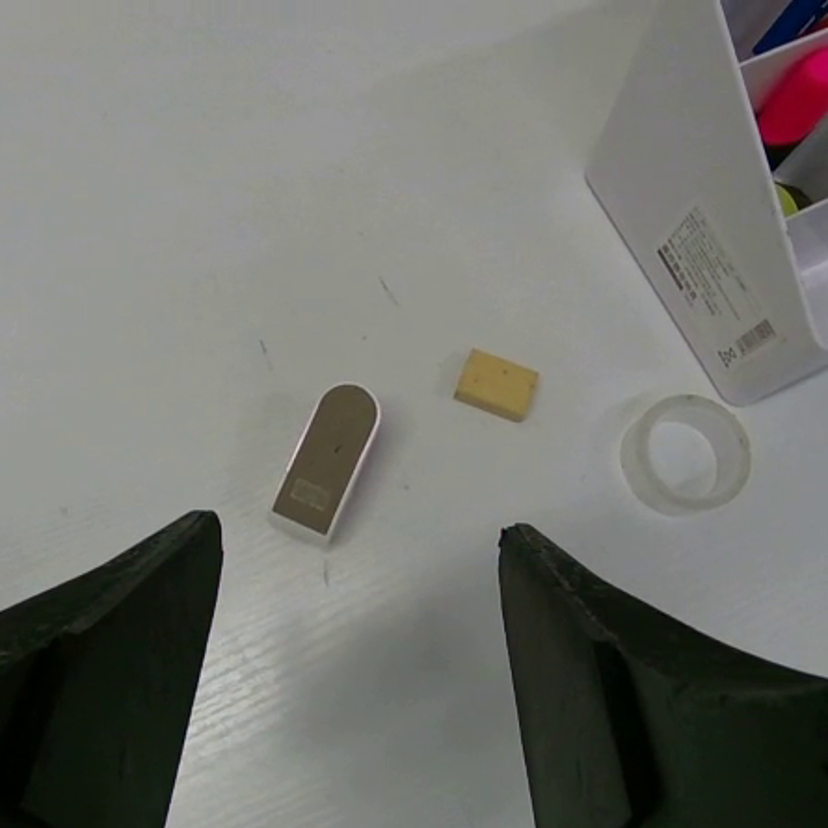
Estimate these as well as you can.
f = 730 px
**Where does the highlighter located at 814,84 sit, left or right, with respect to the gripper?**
right

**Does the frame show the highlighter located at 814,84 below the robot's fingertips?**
no

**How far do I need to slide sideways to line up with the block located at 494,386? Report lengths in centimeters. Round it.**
right 5 centimeters

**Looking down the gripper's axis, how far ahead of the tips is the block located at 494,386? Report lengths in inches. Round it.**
approx. 6 inches

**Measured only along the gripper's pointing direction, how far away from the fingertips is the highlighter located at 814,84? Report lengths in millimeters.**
approx. 186 millimeters

